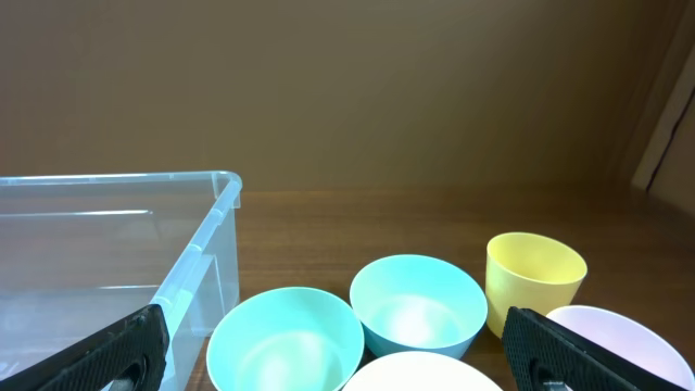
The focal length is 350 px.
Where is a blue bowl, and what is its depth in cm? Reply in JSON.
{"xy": [418, 302], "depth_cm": 36.6}
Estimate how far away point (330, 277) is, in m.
0.41
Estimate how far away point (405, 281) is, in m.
0.37
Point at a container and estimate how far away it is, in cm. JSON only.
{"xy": [119, 240], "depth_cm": 36.5}
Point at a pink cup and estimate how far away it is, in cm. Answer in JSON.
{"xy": [611, 330], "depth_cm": 23.9}
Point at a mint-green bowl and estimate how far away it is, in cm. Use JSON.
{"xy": [286, 345], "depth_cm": 31.7}
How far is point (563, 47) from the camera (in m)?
0.56
